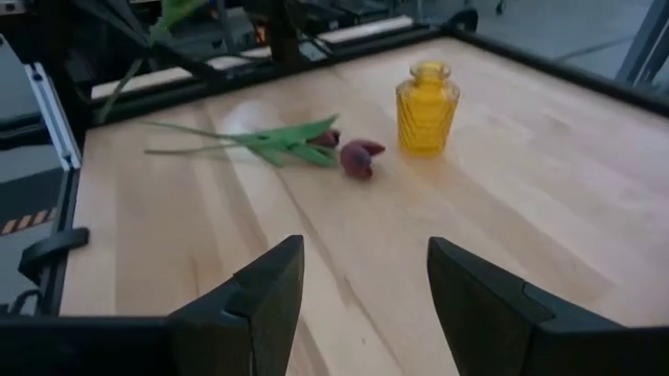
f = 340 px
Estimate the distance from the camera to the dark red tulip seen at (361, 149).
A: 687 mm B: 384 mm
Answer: B
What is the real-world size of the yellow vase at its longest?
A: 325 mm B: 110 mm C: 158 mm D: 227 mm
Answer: B
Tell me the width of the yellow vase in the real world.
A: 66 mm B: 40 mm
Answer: A
